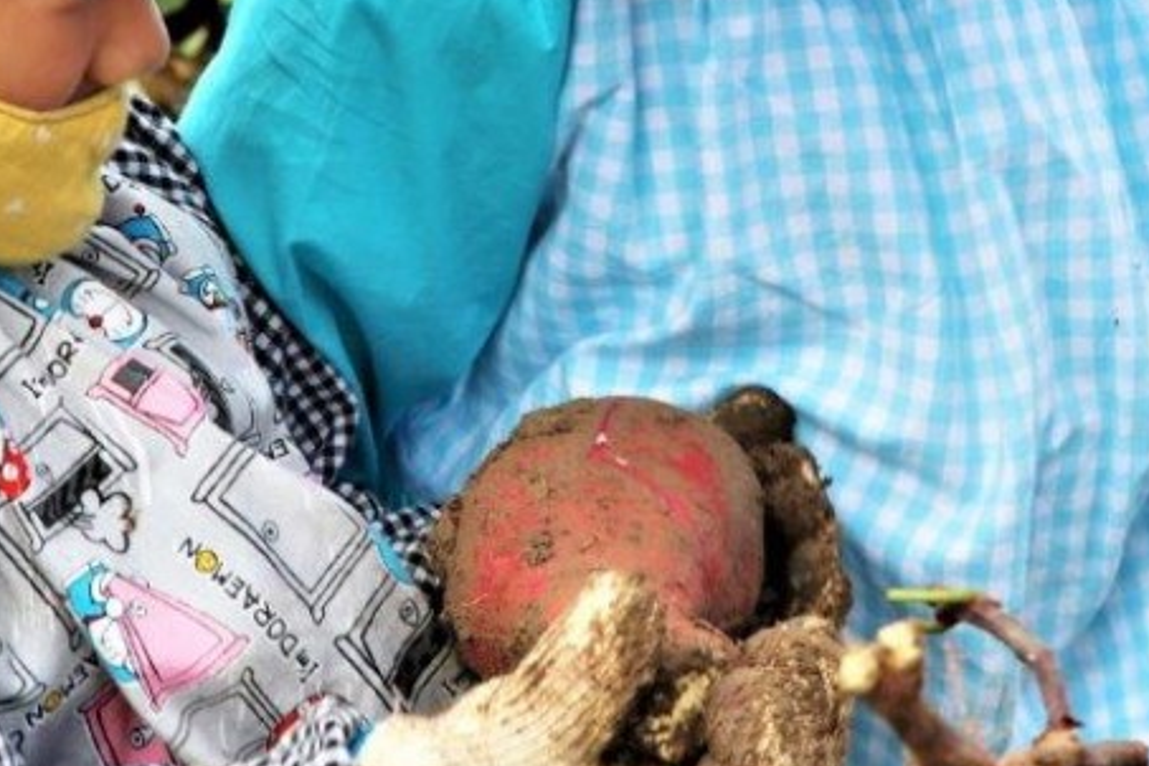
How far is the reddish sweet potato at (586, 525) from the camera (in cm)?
172.4
